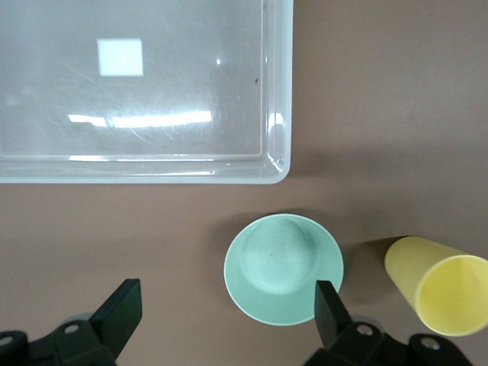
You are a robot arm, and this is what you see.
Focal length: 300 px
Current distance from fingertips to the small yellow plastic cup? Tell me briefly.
Looks like 26.6cm.
